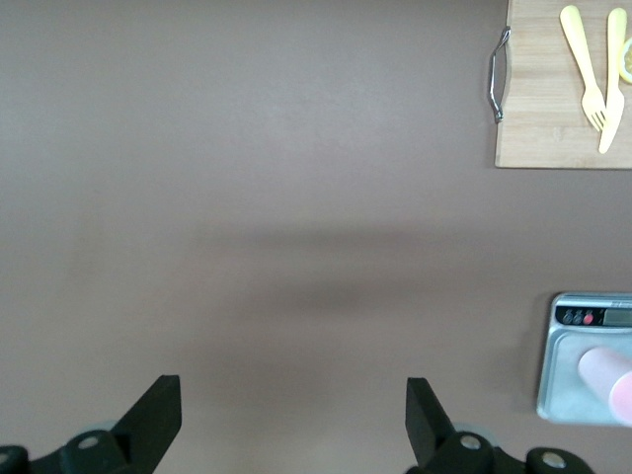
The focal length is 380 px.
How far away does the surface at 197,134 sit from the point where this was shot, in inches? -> 21 in
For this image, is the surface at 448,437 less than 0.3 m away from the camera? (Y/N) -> Y
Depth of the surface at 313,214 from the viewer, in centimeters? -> 55 cm
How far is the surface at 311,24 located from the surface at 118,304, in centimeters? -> 50 cm
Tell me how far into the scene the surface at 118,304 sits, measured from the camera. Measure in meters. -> 0.59 m
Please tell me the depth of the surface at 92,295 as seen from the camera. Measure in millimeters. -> 588 mm
